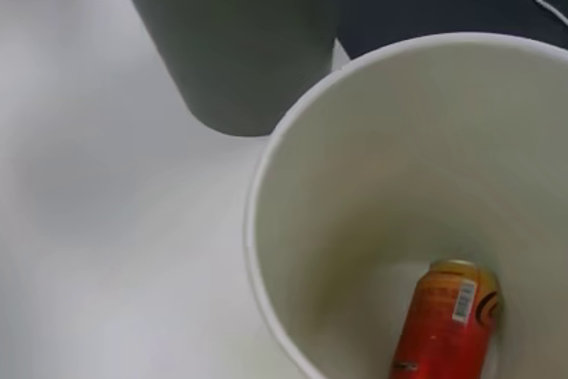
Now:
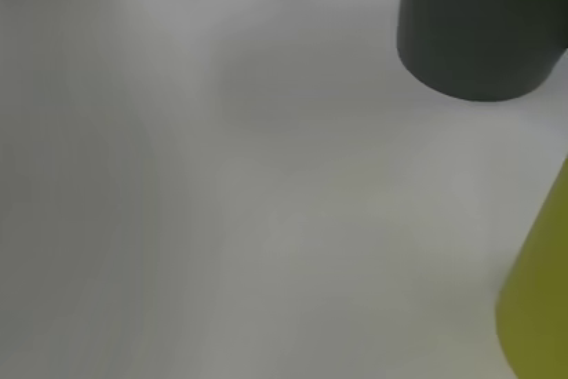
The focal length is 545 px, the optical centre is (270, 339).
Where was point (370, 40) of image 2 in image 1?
[154, 93]
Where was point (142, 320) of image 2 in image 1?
out of view
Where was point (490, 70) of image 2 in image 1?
[259, 113]
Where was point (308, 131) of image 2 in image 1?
[116, 215]
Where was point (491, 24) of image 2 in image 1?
[237, 84]
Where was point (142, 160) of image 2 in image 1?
out of view
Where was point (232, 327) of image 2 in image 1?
out of view
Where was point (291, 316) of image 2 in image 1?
out of view
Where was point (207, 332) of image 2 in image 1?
out of view
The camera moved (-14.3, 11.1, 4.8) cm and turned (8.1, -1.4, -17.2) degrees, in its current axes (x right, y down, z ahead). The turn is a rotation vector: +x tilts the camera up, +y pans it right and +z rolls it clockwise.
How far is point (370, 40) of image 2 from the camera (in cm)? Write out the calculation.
In image 1: (154, 93)
Lens distortion: small
With the camera's turn undone = (154, 93) rotated by (-8.1, 1.4, 17.2) degrees = (236, 161)
Shift in x = 236 - 370 = -134 px
Pixels from centre = 236 - 270 = -34 px
Depth = (focal length * move right - pixels from centre * move ahead) / shift = (545 * (-14.3) - (-34) * 4.8) / (-134) = (-7793.5 - (-163.2)) / (-134) = -7630.3 / (-134) = 56.9 cm
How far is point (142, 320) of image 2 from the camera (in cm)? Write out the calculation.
In image 1: out of view, so can't triangulate
Depth by eye ~ 41.5 cm
